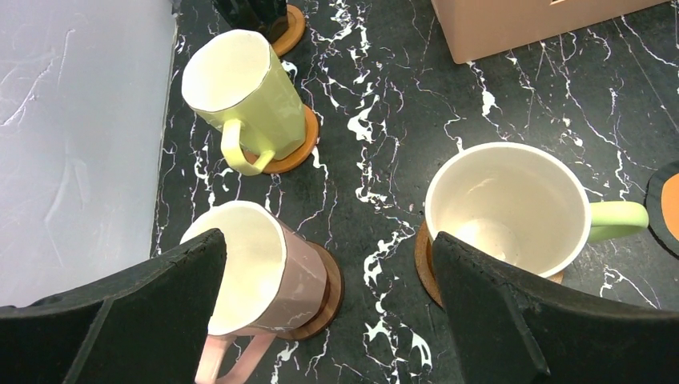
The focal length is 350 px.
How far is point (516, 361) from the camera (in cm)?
8.2
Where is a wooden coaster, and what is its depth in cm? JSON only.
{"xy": [423, 259], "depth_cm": 28.5}
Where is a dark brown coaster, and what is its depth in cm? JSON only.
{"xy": [328, 293], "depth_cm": 30.1}
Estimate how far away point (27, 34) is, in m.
0.35
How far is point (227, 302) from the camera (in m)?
0.24
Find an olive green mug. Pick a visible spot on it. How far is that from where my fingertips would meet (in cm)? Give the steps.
Where the fingertips would meet: pixel (327, 236), depth ≈ 14.9 cm
Olive green mug: pixel (504, 208), depth ≈ 25.1 cm
Ahead = object depth - fingertip depth = 25.1 - 14.9 = 10.2 cm
Right of the fingertips ≈ 12.8 cm
Down from the fingertips ≈ -0.8 cm
Distance = √(ahead² + right² + down²) = √(10.2² + 12.8² + (-0.8)²) = 16.4 cm
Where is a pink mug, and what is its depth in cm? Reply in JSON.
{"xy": [263, 271], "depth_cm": 27.6}
